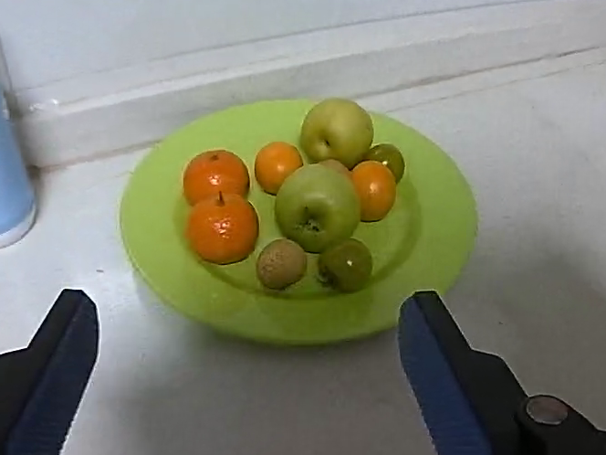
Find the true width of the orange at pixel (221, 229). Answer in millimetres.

I'd put it at 41 millimetres.

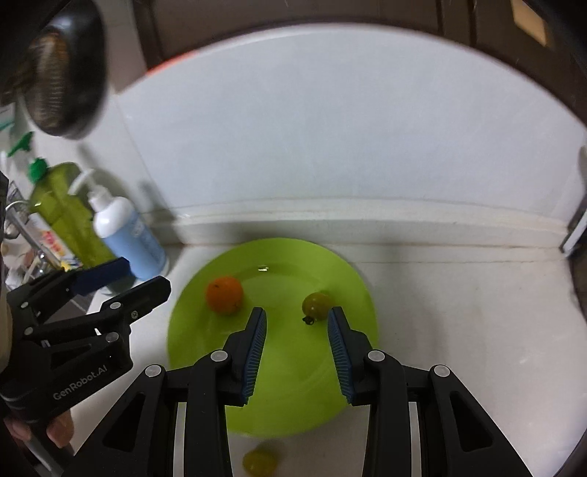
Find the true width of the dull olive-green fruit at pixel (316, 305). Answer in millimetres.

I'd put it at 32 millimetres.

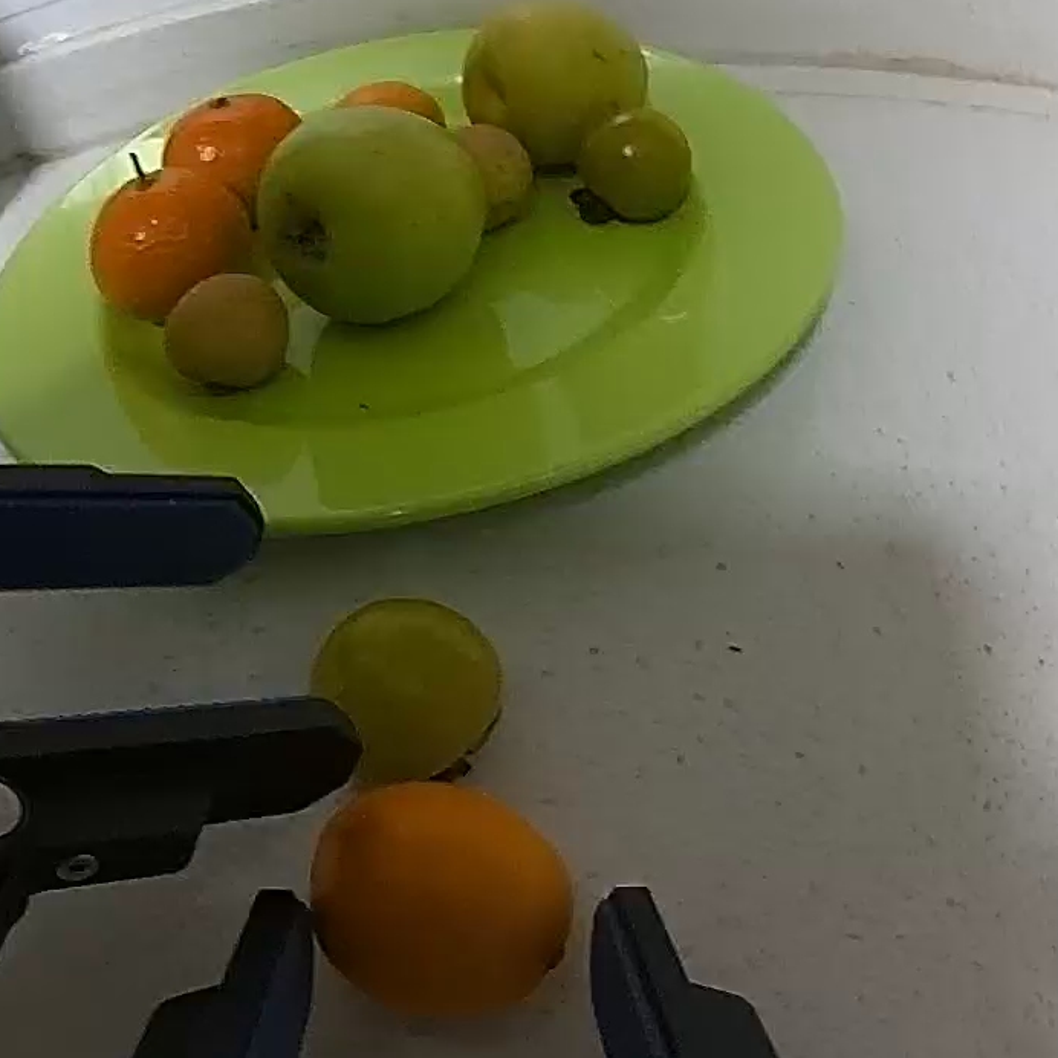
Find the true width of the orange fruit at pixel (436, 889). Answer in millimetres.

I'd put it at 34 millimetres.

